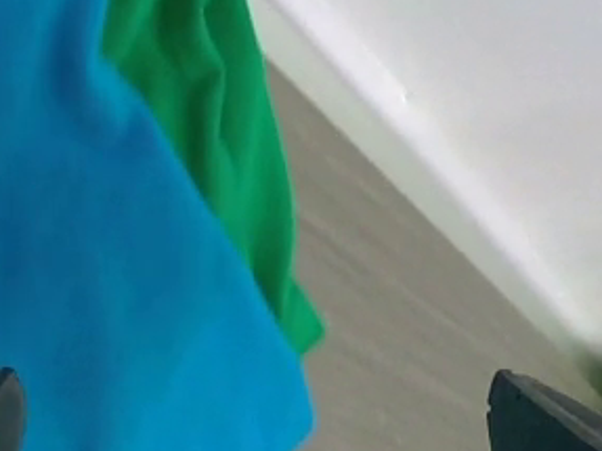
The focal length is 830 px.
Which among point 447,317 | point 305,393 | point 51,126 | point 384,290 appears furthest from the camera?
point 447,317

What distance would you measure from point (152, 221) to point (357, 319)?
0.715 feet

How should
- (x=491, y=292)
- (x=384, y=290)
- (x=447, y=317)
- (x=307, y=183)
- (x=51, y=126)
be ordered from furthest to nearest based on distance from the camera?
(x=491, y=292) → (x=447, y=317) → (x=384, y=290) → (x=307, y=183) → (x=51, y=126)

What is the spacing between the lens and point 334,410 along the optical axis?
0.362 meters

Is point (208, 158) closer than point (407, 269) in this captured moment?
Yes

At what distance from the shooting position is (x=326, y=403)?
0.355m

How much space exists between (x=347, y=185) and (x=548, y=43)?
0.102 metres

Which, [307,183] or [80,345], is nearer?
[80,345]

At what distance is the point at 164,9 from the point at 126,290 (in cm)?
8.3

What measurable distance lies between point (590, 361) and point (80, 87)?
608 mm

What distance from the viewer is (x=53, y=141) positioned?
0.505 ft

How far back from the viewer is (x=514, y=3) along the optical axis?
32.4cm

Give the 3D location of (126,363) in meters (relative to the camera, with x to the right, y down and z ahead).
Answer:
(-0.037, 0.029, 0.172)

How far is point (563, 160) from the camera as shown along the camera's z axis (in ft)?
1.393

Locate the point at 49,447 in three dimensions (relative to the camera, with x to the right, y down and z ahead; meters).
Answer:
(-0.050, 0.044, 0.160)

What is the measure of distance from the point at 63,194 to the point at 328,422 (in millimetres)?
227

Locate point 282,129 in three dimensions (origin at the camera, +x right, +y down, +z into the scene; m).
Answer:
(-0.008, -0.038, 0.335)

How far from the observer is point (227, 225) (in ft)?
0.766

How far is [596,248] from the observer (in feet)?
1.680

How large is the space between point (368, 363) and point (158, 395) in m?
0.219

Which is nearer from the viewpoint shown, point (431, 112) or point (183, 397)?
point (183, 397)

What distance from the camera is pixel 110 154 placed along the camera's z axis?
0.165 m

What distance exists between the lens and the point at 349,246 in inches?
14.76
